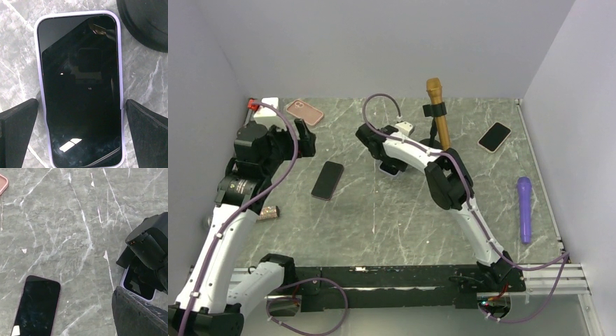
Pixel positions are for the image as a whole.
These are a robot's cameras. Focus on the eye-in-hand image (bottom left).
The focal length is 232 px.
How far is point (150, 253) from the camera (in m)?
0.296
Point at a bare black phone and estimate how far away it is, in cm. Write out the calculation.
Position in the image: (34, 316)
Edges: (16, 312), (53, 322)
Apparent size = sqrt((53 - 16)**2 + (322 - 312)**2) = 38 px
True size ~ 7.0 cm
Depth = focal length * true size / apparent size = 232 * 7.0 / 38 = 42.7 cm
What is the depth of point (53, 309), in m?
0.440
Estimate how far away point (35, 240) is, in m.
0.492
